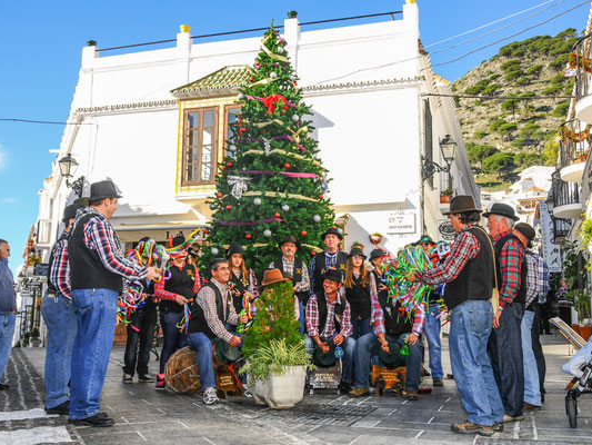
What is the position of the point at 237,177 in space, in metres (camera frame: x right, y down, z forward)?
(-1.09, -0.83, 11.29)

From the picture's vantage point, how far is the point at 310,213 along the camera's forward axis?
11.5 meters

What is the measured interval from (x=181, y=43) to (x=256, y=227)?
426 inches

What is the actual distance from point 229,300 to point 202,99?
12.2 metres

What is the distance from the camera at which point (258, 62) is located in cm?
1307

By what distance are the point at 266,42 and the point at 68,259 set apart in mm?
8590

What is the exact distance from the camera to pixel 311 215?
37.6 feet

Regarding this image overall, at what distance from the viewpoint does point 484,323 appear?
199 inches

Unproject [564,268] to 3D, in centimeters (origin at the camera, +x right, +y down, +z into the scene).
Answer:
(1030, 177, 2345)

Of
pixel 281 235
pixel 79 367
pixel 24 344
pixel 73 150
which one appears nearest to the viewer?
pixel 79 367

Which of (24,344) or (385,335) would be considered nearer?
(385,335)

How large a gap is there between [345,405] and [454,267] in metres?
2.19

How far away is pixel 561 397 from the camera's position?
723 cm

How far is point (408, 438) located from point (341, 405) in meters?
1.81

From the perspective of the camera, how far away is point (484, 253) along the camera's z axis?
517 centimetres

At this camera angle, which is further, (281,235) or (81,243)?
(281,235)

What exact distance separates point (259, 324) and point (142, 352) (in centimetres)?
281

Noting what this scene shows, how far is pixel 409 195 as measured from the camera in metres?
17.0

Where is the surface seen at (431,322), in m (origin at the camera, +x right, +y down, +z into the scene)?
(1.94, 1.43, 8.78)

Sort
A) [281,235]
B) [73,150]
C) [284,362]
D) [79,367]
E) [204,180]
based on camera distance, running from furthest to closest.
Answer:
[73,150], [204,180], [281,235], [284,362], [79,367]

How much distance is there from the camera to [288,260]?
8.25 metres

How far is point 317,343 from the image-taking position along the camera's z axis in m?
7.38

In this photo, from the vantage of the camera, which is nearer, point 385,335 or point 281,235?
point 385,335
